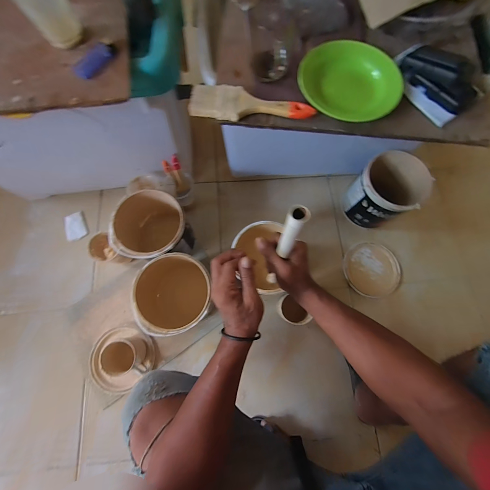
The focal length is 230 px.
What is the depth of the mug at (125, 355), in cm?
62.0
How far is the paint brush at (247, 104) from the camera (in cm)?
39.3
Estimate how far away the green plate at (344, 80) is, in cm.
40.5
